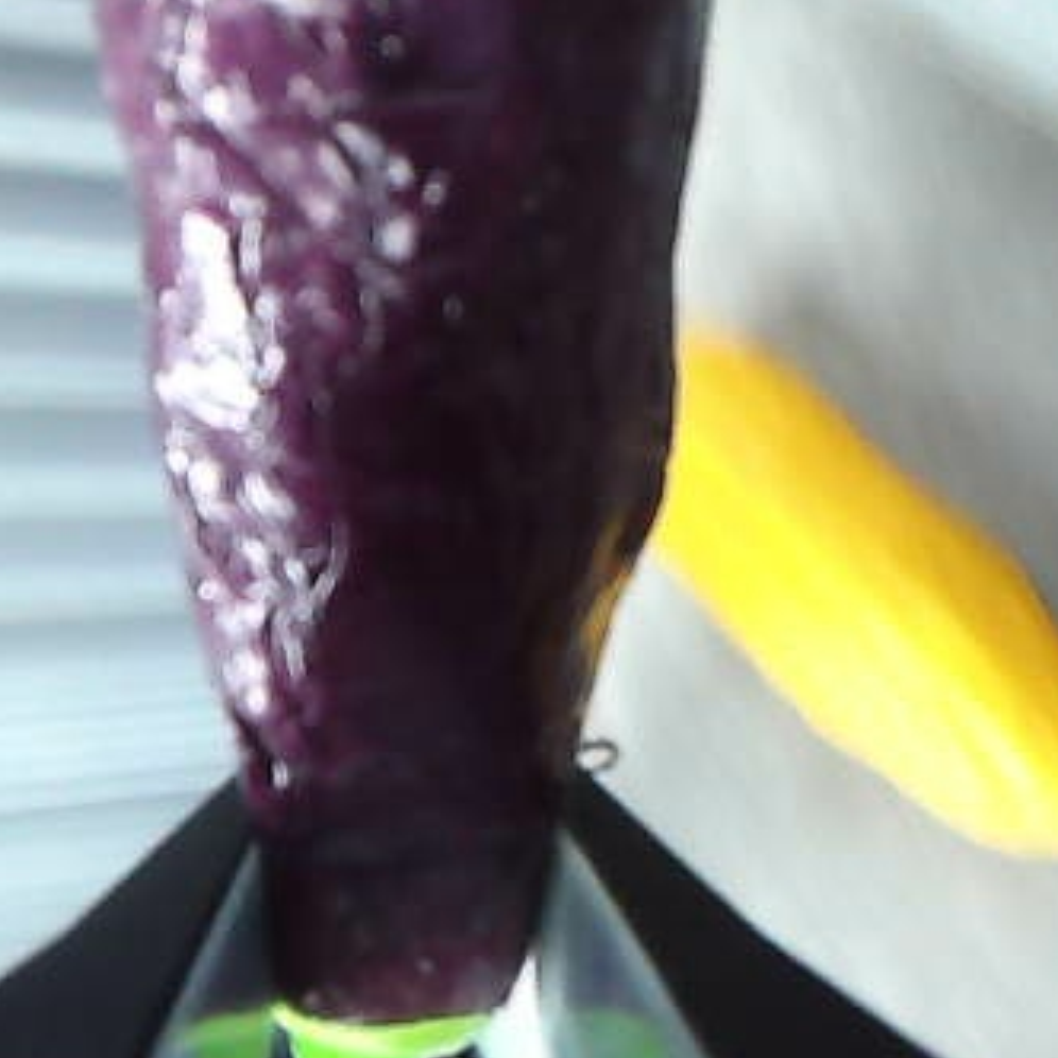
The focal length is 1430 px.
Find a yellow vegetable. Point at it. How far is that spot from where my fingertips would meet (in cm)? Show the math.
Where the fingertips would meet: at (413, 795), depth ~ 13.4 cm
Yellow vegetable: at (881, 610), depth ~ 24.6 cm
Ahead = object depth - fingertip depth = 24.6 - 13.4 = 11.2 cm
Right of the fingertips ~ 8.0 cm
Down from the fingertips ~ -1.0 cm
Total distance = sqrt(ahead**2 + right**2 + down**2) = sqrt(11.2**2 + 8.0**2 + (-1.0)**2) = 13.8 cm
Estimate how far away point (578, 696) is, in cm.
10.5
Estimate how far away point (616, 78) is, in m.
0.075
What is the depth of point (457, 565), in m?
0.090
